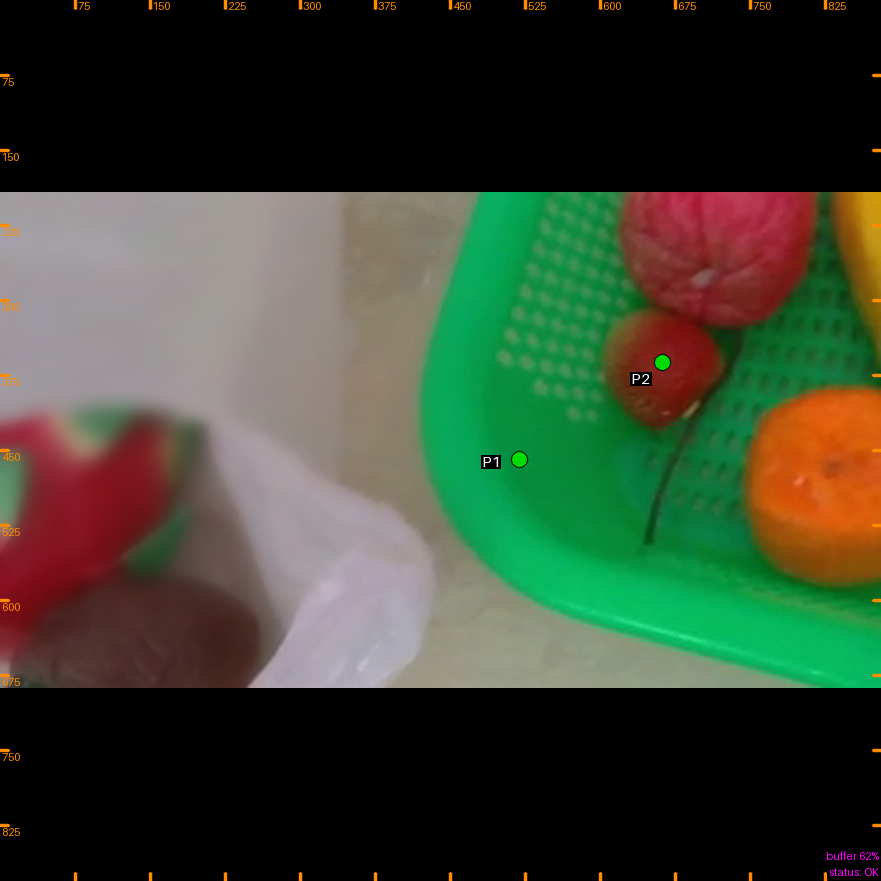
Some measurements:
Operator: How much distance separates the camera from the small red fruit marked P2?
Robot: About 30.3 cm
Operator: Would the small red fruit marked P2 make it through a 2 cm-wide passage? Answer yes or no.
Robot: No
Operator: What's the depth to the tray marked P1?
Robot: About 26.8 cm
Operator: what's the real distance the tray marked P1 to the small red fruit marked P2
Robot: About 6.8 cm
